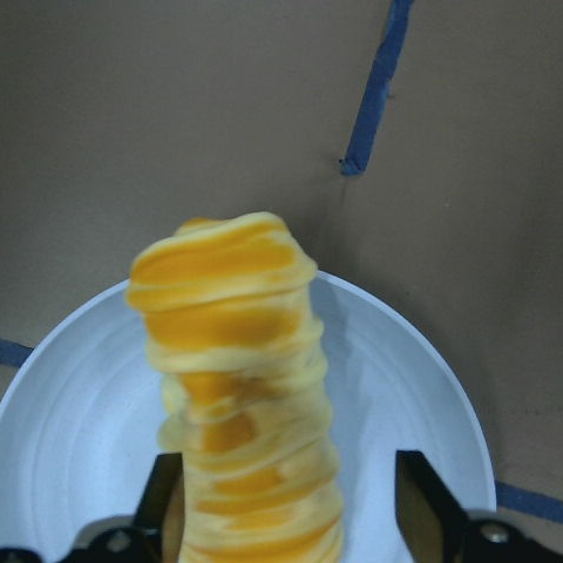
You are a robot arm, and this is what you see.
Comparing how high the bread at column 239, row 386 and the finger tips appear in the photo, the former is higher.
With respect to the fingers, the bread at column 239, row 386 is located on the left.
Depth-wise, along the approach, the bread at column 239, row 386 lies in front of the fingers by 1.7cm.
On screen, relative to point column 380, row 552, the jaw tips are higher.
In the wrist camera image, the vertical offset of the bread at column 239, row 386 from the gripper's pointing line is 2.2cm up.
